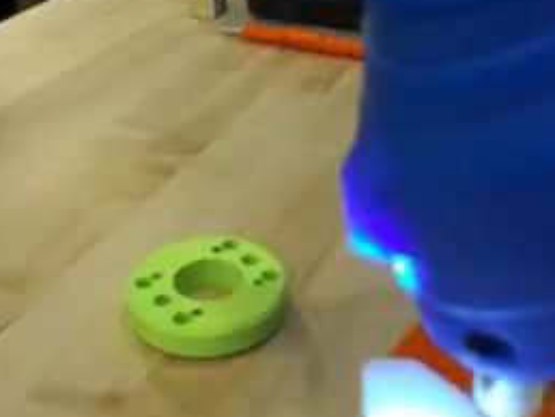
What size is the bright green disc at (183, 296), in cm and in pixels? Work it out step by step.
True span ≈ 8.5 cm
Endpoints: (125, 296), (285, 296)
Span in pixels = 285 - 125 = 160 px
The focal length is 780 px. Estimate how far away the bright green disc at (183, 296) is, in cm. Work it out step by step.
Depth = focal length · true span / span in pixels = 780 · 8.5 / 160 = 41.4 cm
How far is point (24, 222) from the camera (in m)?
0.508
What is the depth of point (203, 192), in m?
0.544
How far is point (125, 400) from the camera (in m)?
0.386
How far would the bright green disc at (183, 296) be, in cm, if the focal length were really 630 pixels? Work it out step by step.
Depth = focal length · true span / span in pixels = 630 · 8.5 / 160 = 33.5 cm
